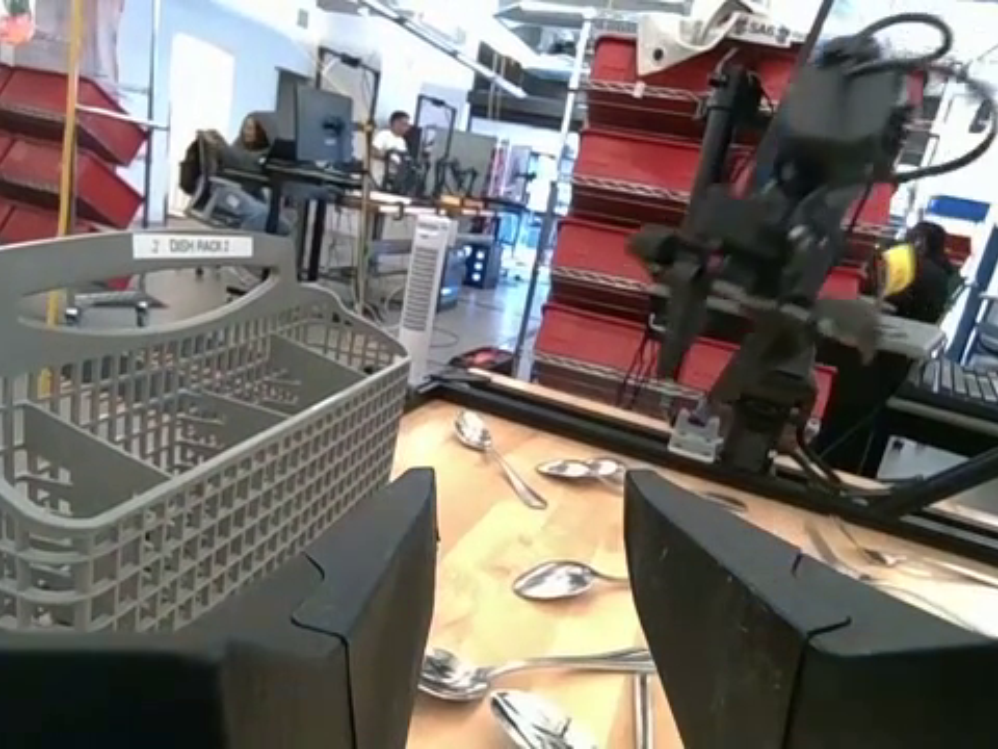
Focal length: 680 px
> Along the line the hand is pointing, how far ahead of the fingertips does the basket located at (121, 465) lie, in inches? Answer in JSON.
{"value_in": 6.2}
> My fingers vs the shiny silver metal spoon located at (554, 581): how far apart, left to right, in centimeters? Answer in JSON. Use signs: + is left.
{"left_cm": -4.2}
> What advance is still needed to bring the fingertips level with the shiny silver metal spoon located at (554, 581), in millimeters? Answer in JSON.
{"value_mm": 308}
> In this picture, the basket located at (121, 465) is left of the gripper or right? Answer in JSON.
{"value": "left"}
